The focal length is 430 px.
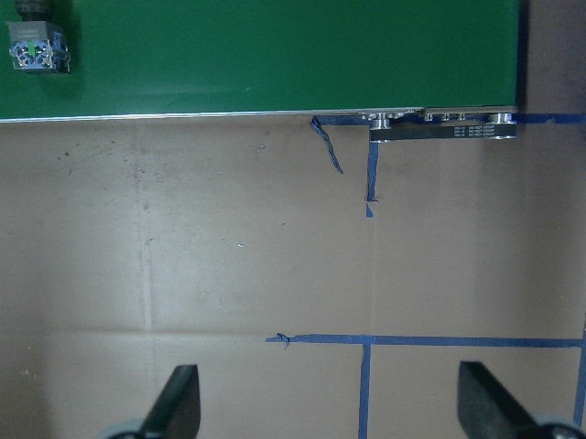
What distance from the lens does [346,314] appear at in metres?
0.469

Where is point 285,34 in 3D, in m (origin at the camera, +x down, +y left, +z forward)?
(-0.160, 0.008, 0.364)

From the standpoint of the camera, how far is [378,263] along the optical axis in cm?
45.9

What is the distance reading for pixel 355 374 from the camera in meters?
0.480

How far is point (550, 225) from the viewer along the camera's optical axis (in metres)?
0.444

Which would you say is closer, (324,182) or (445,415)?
(324,182)

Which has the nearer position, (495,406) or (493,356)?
(495,406)

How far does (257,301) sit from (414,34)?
30.7cm

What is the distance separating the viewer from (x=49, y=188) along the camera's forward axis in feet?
1.513

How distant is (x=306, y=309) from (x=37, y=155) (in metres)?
0.335

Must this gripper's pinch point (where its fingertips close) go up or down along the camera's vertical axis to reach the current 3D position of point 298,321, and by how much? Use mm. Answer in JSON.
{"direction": "down", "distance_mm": 54}

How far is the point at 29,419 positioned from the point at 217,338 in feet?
0.832

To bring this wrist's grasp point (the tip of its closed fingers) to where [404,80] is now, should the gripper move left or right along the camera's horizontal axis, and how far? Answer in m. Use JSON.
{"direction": "right", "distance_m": 0.082}

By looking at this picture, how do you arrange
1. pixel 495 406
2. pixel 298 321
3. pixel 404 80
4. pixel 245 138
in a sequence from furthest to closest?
pixel 298 321 → pixel 245 138 → pixel 404 80 → pixel 495 406

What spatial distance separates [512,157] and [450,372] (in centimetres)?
24.3

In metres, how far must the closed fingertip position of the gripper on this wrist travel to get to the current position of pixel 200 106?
0.281

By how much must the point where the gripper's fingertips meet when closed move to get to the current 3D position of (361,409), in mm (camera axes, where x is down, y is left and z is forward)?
(158, -64, 325)

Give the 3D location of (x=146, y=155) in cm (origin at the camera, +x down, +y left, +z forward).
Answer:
(-6.9, 15.6, 45.1)

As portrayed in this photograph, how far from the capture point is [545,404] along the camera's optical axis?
47.5 cm

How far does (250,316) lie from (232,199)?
13.3cm

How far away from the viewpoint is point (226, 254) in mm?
464

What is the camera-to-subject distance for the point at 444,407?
0.481 m

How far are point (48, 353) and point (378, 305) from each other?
384mm

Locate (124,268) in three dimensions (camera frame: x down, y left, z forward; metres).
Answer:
(0.053, 0.189, 0.471)

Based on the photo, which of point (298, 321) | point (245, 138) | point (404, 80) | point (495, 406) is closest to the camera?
point (495, 406)

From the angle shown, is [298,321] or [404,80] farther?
[298,321]

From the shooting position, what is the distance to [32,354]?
1.614 ft
